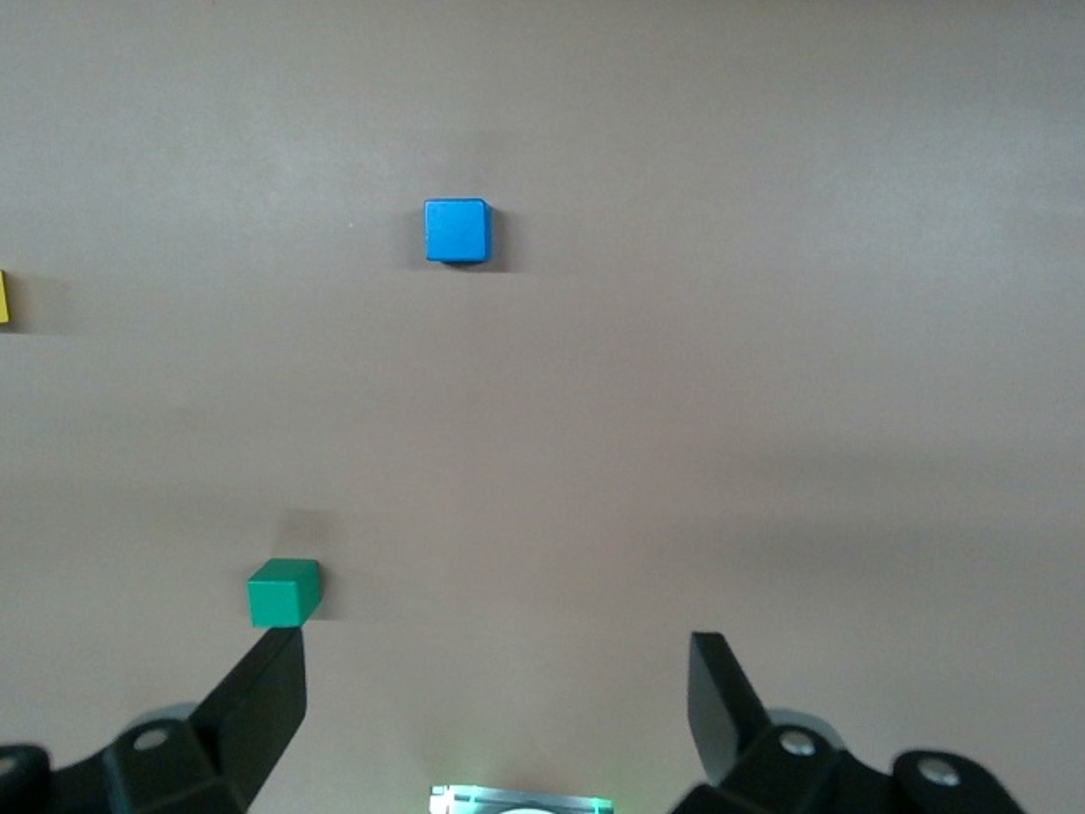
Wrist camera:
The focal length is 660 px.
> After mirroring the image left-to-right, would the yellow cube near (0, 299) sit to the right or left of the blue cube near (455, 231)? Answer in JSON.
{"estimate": "right"}
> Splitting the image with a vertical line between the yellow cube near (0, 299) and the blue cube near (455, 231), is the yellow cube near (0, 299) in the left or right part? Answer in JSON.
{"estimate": "left"}
